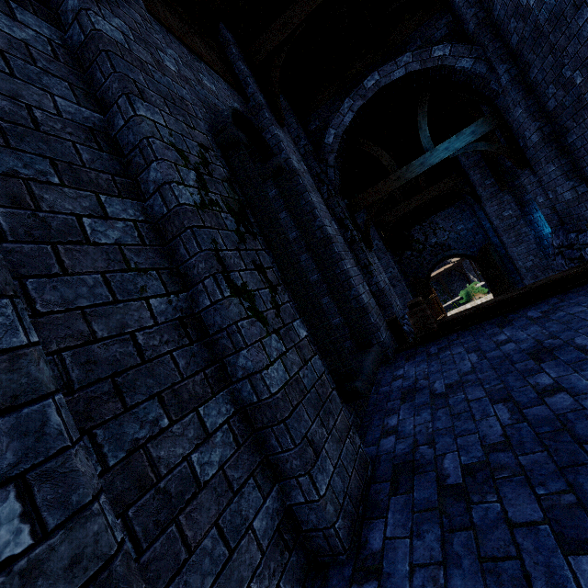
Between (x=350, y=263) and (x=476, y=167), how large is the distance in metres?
10.1

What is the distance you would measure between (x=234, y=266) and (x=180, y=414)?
1.11m

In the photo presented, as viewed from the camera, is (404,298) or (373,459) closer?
(373,459)

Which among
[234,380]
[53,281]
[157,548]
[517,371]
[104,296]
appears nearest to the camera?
[157,548]

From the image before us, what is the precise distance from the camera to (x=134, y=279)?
1.83 meters

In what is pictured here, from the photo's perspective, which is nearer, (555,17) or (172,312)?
(172,312)

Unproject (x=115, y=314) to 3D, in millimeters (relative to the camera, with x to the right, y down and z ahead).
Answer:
(-985, 114, 1621)

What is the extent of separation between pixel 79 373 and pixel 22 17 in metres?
2.51

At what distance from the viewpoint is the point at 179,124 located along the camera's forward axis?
258cm

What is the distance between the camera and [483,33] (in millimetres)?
6602

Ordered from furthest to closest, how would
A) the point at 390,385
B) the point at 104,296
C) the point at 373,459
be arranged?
the point at 390,385
the point at 373,459
the point at 104,296

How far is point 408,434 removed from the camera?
2967 mm

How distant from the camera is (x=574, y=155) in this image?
6.13 m

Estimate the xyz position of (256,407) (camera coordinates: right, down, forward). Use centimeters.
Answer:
(-26, 79, 204)

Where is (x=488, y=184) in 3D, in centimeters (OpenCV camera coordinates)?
(802, -453, 1214)

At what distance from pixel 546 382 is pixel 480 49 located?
7919 millimetres

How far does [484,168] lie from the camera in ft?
39.8

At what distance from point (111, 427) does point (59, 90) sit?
223cm

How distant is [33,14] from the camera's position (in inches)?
83.2

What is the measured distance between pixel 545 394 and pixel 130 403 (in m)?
3.20

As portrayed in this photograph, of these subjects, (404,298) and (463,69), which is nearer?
(463,69)

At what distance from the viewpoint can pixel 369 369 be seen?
388 centimetres

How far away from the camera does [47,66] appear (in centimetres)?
200
